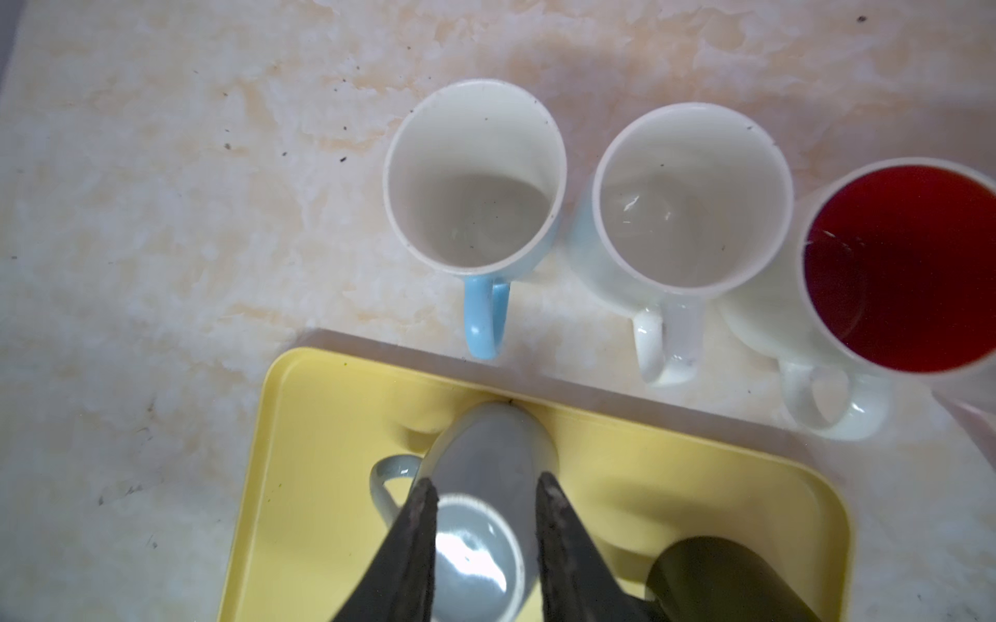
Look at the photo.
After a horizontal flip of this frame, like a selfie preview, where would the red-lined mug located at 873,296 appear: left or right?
left
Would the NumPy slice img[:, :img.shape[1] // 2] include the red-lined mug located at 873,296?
no
